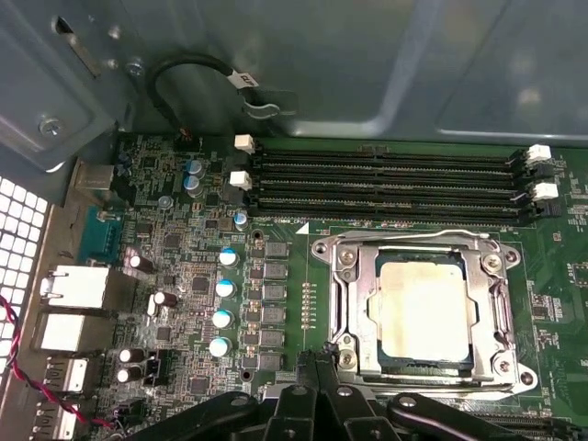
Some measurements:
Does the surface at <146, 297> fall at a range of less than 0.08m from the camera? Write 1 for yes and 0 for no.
0
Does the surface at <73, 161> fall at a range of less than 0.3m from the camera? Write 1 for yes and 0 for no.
1
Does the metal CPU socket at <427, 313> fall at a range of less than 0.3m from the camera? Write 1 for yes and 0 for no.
1
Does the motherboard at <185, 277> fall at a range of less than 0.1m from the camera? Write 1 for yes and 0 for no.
0
